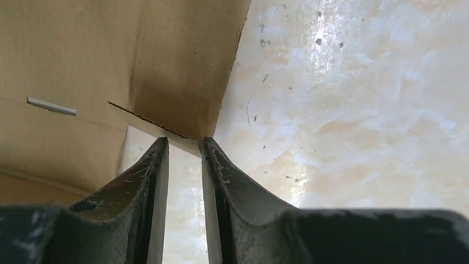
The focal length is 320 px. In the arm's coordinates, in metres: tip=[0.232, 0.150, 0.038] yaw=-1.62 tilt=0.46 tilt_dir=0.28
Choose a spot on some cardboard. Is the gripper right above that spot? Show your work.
Cardboard: pixel (98, 4)
Where the gripper would land: (192, 118)
Error right in the picture ~ -0.046 m
Error up in the picture ~ 0.057 m
Picture right, in the arm's axes = (cos(yaw), sin(yaw)) = (cos(-1.62), sin(-1.62)) = (-0.049, -0.999)
Picture up, in the arm's axes = (-sin(yaw), cos(yaw)) = (0.999, -0.049)
Move = error right * picture right + error up * picture up = -0.046 * (-0.049, -0.999) + 0.057 * (0.999, -0.049) = (0.059, 0.043) m
New position = tip + move = (0.232, 0.150) + (0.059, 0.043) = (0.291, 0.193) m
Distance to move = sqrt(0.059**2 + 0.043**2) = 0.073 m
Lined up (within 0.02 m)? 0.073 >= 0.02, so no
